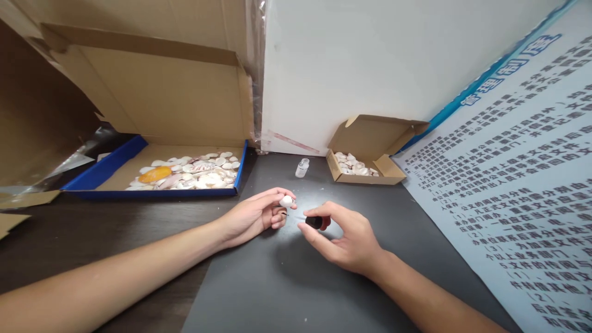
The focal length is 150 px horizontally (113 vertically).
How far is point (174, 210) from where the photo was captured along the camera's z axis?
25.8 cm

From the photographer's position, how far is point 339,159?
1.287ft

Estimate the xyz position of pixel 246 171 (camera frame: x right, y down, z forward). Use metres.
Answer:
(-0.111, 0.020, 0.357)

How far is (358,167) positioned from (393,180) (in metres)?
0.099

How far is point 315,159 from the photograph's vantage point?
439 mm

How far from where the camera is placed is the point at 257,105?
12.39 inches

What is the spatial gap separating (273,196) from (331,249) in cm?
11.4

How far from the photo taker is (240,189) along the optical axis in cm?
31.5

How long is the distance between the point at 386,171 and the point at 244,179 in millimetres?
387

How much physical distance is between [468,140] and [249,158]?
0.472m

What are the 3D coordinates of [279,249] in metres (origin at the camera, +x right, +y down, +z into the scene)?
(-0.018, 0.176, 0.228)

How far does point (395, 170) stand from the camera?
1.278 ft

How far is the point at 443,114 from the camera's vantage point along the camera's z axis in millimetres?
328

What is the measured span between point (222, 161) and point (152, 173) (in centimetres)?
13.1

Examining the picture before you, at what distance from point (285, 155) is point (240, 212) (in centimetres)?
26.4

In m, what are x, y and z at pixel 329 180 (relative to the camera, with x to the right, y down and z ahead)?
(0.097, 0.053, 0.372)

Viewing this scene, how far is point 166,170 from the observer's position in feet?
0.991

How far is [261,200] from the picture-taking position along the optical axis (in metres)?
0.218
